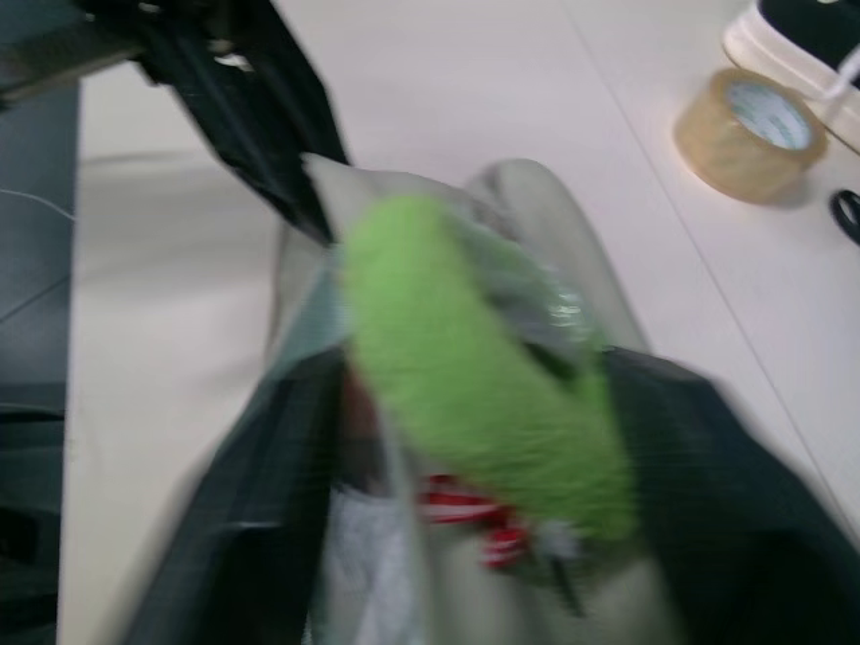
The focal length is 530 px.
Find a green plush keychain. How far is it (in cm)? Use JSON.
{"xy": [520, 426], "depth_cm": 8.1}
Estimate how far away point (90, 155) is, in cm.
28.7
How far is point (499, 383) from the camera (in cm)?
8.1
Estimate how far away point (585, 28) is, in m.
0.486
